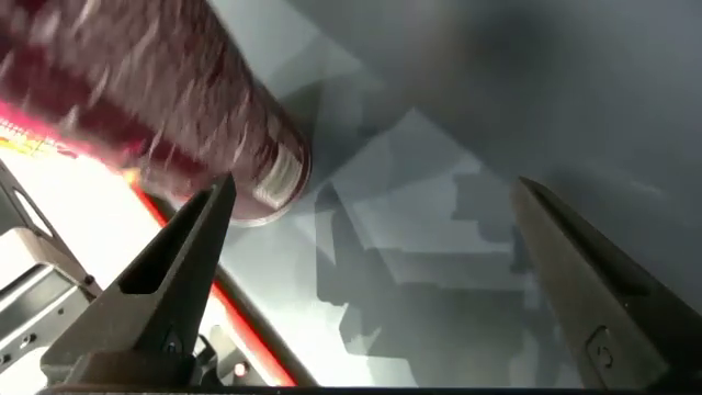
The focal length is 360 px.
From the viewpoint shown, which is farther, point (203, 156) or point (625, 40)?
point (625, 40)

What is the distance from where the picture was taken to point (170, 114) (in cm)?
10.2

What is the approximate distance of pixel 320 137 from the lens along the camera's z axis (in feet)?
0.704

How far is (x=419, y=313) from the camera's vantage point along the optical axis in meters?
0.182

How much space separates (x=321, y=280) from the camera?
7.63 inches

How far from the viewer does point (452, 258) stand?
0.612 ft

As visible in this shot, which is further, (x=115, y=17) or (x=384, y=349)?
(x=384, y=349)

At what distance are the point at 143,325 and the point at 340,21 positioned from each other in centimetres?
21.8

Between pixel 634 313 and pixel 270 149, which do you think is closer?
pixel 634 313

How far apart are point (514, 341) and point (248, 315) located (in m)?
0.138

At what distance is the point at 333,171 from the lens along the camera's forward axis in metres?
0.208

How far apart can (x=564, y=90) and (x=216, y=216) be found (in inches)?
7.79

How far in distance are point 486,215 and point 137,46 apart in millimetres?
168

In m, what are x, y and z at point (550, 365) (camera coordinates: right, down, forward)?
(0.095, 0.079, 0.168)

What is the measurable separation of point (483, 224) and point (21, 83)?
0.184 meters

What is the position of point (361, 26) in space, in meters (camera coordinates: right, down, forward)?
(0.008, -0.109, 0.230)

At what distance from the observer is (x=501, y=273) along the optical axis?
18.2 centimetres

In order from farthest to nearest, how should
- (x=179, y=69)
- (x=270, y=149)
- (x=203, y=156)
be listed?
(x=270, y=149) → (x=203, y=156) → (x=179, y=69)

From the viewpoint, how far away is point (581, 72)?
20.3cm

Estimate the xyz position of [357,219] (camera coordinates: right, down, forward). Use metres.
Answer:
(0.004, 0.013, 0.199)

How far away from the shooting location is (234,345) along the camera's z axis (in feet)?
0.658

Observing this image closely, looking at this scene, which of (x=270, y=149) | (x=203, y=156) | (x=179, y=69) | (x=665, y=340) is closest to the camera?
(x=665, y=340)

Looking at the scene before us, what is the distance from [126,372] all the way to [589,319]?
0.315ft
